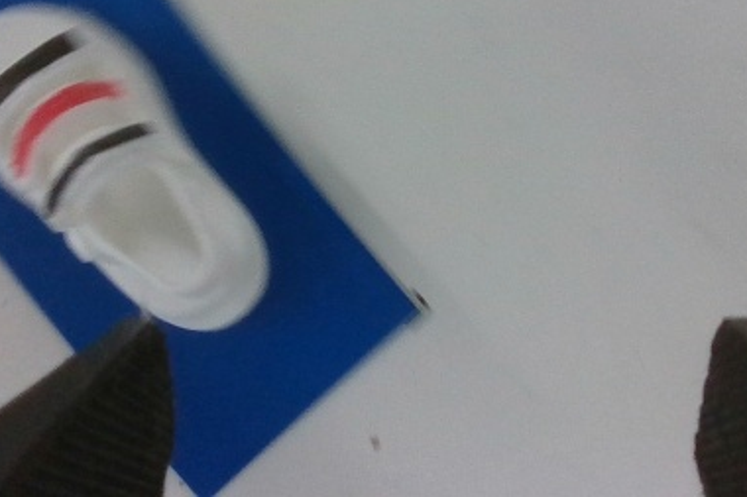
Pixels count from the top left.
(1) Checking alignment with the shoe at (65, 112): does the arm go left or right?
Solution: left
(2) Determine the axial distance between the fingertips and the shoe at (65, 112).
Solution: approximately 15.8cm
